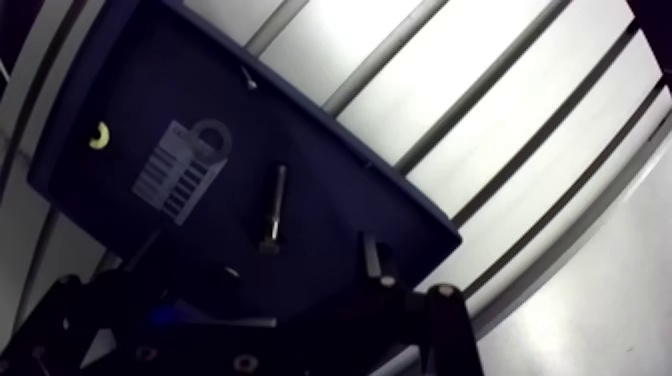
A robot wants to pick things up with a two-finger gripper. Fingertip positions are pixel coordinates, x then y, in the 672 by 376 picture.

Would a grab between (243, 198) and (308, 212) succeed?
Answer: Yes

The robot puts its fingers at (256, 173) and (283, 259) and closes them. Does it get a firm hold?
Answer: No

